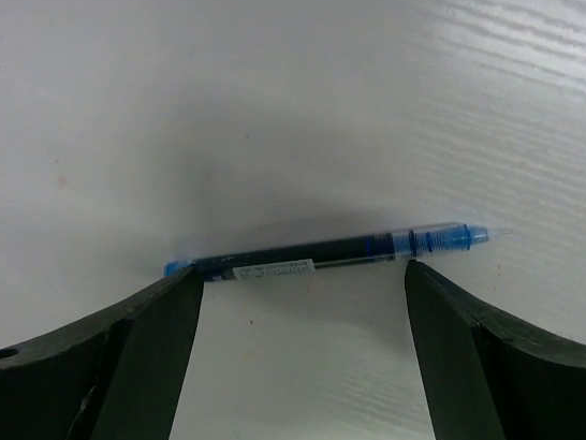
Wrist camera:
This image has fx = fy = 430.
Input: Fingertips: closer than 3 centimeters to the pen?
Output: No.
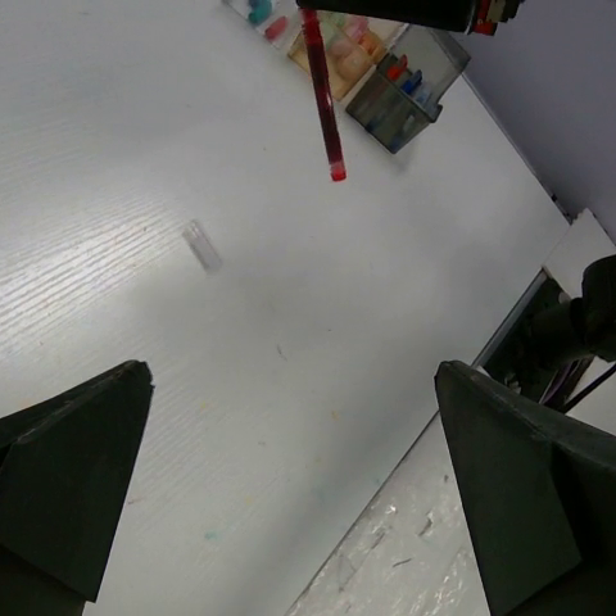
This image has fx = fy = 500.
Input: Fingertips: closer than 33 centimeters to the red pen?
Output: Yes.
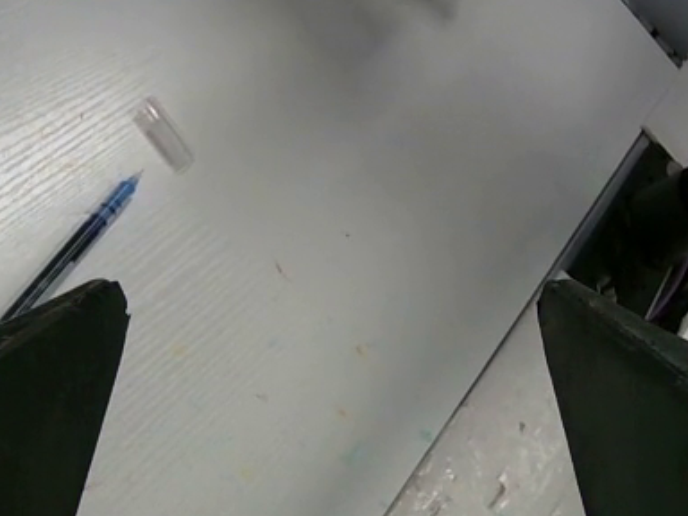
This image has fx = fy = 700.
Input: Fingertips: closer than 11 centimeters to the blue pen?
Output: No.
